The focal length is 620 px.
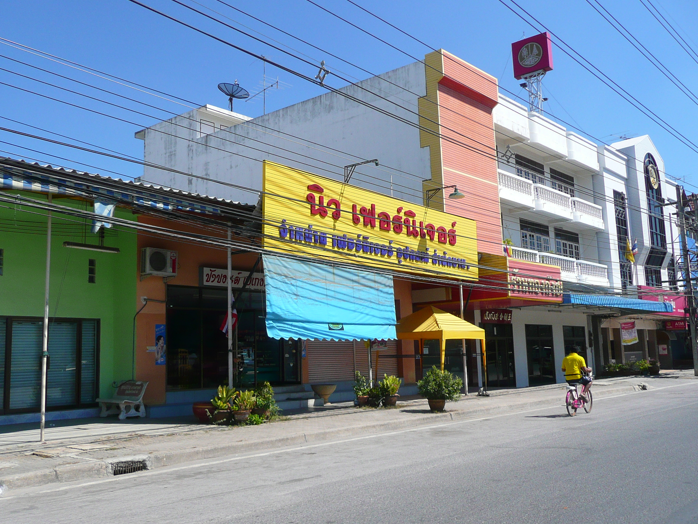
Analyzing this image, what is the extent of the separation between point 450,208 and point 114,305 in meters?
12.5

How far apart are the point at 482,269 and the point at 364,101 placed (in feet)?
30.5

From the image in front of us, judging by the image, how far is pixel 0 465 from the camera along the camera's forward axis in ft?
29.3

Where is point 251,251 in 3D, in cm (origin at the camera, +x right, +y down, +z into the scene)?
(-243, -25, 1526)

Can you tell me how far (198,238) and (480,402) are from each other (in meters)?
11.1

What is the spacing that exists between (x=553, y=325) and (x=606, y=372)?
7311 millimetres

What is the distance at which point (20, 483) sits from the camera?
8273 mm

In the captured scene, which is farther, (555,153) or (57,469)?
(555,153)

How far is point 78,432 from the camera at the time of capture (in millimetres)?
12311

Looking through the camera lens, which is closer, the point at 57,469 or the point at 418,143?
the point at 57,469

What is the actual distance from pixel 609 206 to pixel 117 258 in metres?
29.8

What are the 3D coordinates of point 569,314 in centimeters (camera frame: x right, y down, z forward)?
(1108, 262, 3148)

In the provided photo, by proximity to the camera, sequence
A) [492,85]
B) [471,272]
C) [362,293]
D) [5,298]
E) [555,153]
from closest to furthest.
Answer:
[5,298]
[362,293]
[471,272]
[492,85]
[555,153]

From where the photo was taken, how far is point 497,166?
86.1 feet

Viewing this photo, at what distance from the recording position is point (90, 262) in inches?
601

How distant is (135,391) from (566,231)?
86.8ft

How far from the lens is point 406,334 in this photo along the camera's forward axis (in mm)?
18730

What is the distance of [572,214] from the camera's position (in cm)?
3185

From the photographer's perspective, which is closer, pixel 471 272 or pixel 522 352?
pixel 471 272

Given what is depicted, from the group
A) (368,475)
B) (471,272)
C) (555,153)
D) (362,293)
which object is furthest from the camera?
(555,153)

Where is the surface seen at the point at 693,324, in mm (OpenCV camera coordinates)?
(18966, 3433, 34682)

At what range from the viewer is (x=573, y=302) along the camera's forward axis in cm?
2486

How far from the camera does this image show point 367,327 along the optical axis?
16885 mm
